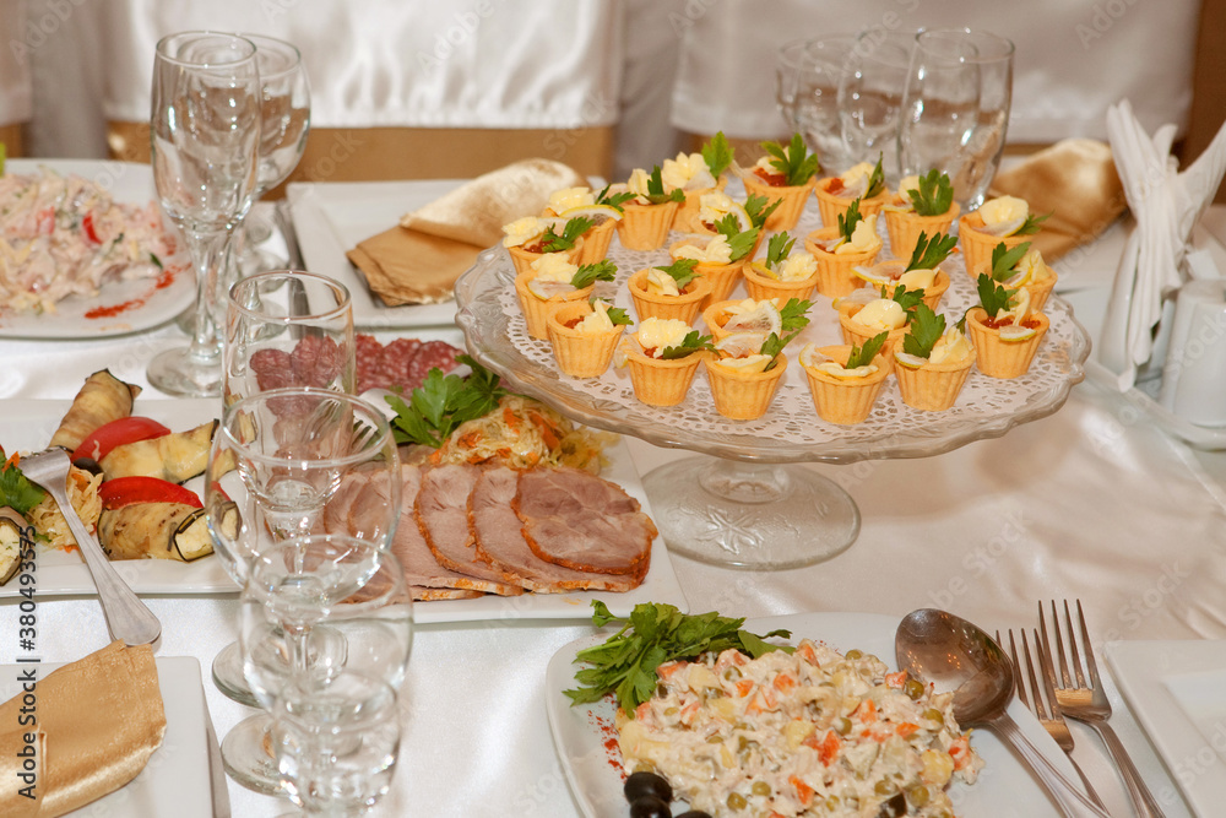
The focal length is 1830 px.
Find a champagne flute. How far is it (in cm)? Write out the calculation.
Pixel: (204, 179)
Endpoints: (194, 395), (209, 32)
Apparent size = √((209 − 194)² + (395 − 32)²) = 363 px
Physical size ≈ 19.5 cm
Distance = focal length × physical size ÷ apparent size = 1830 × 19.5 ÷ 363 = 98.3 cm
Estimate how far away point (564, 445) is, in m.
0.968
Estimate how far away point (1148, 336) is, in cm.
104.1
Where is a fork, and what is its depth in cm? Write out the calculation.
Pixel: (99, 565)
Endpoints: (38, 453), (144, 644)
Apparent size = √((144 − 38)² + (644 − 453)²) = 218 px
Physical size ≈ 9.8 cm
Distance = focal length × physical size ÷ apparent size = 1830 × 9.8 ÷ 218 = 82.3 cm
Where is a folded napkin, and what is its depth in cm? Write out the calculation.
Pixel: (455, 231)
Endpoints: (367, 285), (563, 164)
Apparent size = √((563 − 367)² + (285 − 164)²) = 230 px
Physical size ≈ 14.6 cm
Distance = focal length × physical size ÷ apparent size = 1830 × 14.6 ÷ 230 = 116.2 cm
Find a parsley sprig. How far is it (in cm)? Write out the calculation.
Pixel: (656, 649)
Endpoints: (575, 673), (788, 632)
Apparent size = √((788 − 575)² + (673 − 632)²) = 217 px
Physical size ≈ 9.3 cm
Distance = focal length × physical size ÷ apparent size = 1830 × 9.3 ÷ 217 = 78.4 cm
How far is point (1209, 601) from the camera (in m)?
0.918
